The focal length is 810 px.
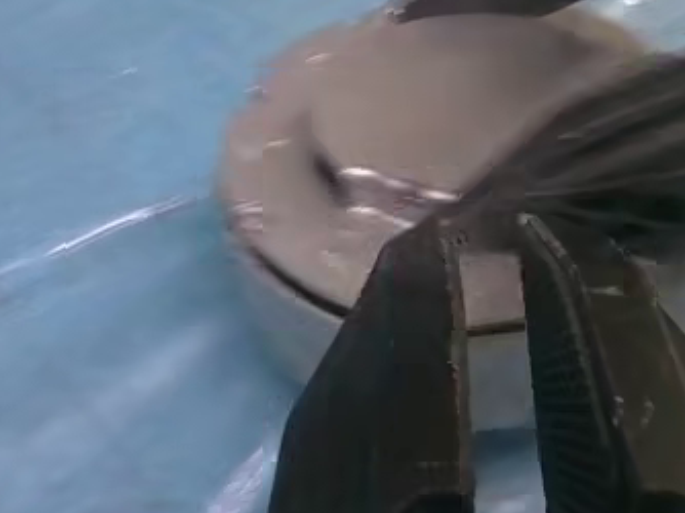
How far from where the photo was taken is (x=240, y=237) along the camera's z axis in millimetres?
137

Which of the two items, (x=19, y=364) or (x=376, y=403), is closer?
(x=376, y=403)

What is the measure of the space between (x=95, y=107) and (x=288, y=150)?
0.076 meters

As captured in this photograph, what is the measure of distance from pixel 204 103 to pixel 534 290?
131mm

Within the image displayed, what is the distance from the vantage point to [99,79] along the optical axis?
20.4 centimetres

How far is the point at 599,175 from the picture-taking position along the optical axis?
99 mm

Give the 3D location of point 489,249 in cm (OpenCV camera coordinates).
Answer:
(2.0, -0.1, 10.9)

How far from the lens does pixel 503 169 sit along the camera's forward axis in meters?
0.110

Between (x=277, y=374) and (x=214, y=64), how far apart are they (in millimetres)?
90

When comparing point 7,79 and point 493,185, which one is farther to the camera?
point 7,79

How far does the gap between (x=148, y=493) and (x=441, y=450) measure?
97 mm

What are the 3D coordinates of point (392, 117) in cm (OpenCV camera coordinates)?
(0.9, -2.4, 13.8)

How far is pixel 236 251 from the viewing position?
0.138 metres

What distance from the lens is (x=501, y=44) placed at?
148 millimetres

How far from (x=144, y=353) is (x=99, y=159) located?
0.053 metres

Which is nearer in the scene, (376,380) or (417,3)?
(376,380)

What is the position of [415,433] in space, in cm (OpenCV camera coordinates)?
(0.6, 1.4, 6.4)

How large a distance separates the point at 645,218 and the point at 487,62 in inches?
2.13

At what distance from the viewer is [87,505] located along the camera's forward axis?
0.144 m

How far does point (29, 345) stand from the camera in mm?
161

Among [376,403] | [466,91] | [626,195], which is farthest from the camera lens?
[466,91]

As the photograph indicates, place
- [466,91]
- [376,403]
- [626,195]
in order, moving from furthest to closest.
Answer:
1. [466,91]
2. [626,195]
3. [376,403]

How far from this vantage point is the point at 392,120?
0.138 m
